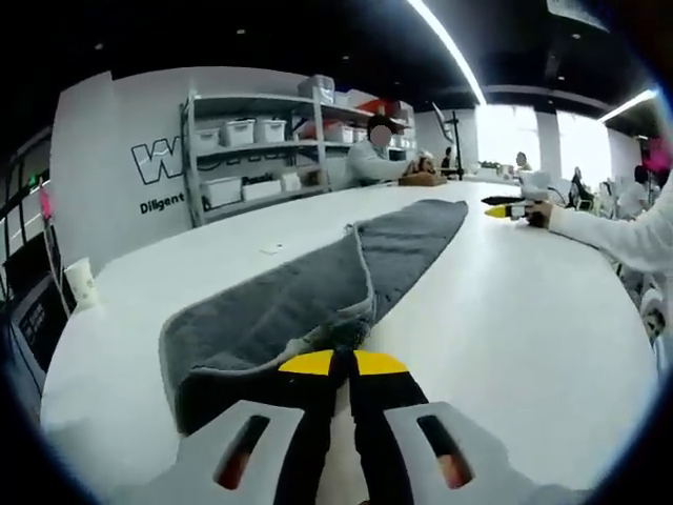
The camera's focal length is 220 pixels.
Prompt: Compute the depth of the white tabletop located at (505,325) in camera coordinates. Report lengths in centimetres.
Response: Approximately 14.6 cm.

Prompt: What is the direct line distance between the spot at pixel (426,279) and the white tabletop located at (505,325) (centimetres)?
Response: Approximately 10.9 cm.

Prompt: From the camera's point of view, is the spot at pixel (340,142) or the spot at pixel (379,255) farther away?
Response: The spot at pixel (340,142).

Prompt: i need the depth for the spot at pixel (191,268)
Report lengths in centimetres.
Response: Approximately 34.0 cm.

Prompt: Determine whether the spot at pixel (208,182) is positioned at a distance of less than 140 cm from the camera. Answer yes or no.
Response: No.

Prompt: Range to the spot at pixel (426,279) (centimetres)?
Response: Approximately 24.0 cm.

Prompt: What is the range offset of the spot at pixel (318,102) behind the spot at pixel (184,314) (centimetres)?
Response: Approximately 205.5 cm.

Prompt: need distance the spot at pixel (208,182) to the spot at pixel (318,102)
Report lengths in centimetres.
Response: Approximately 158.1 cm.

